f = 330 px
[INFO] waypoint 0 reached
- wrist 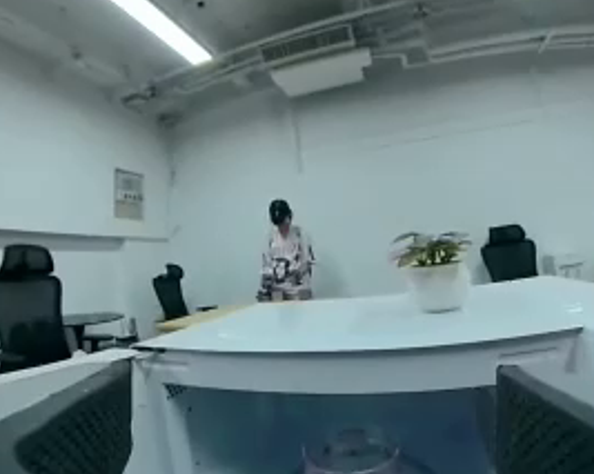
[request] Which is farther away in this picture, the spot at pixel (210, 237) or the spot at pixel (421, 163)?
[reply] The spot at pixel (210, 237), I'd say.
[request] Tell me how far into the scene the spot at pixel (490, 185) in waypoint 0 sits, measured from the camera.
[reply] I'd say 2.89m.
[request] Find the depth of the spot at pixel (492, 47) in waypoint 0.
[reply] It's about 2.51m away.
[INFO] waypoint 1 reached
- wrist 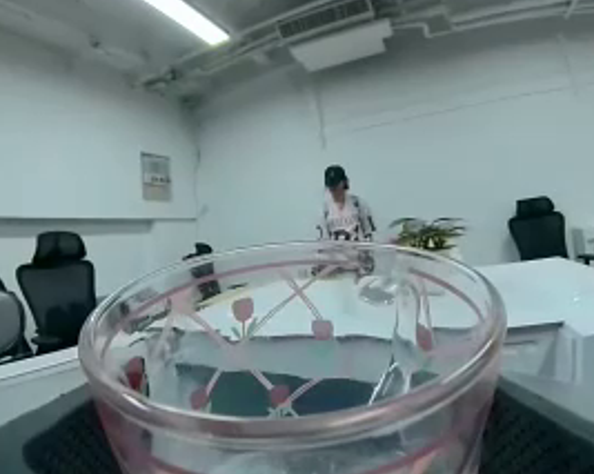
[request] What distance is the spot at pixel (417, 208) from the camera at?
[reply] Around 3.17m.
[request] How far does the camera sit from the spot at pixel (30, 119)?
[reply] About 2.43m from the camera.
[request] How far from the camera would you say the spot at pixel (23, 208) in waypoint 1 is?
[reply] It's about 2.40m away.
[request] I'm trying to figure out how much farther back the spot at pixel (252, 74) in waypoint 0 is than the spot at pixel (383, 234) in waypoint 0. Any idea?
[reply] Estimated 0.55m.
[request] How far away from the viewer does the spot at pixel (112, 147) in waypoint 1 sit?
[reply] 3.24m from the camera.
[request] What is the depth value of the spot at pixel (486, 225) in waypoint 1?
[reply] 2.87m or so.
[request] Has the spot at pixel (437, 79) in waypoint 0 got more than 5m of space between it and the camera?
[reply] no
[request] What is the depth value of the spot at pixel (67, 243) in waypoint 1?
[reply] The camera is 1.90m from the spot at pixel (67, 243) in waypoint 1.
